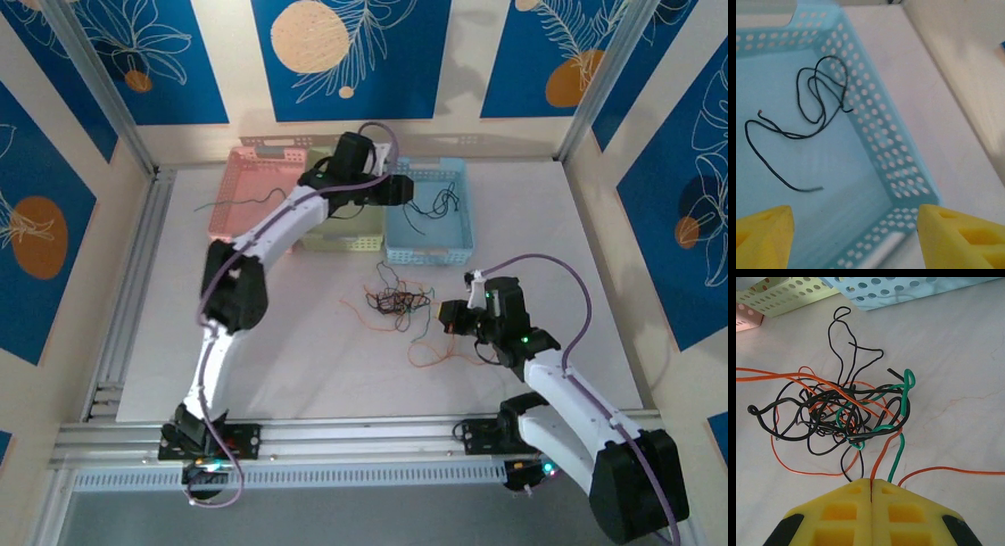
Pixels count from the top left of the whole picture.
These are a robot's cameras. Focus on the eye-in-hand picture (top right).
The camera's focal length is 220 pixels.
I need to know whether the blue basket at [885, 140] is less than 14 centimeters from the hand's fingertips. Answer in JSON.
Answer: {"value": false}
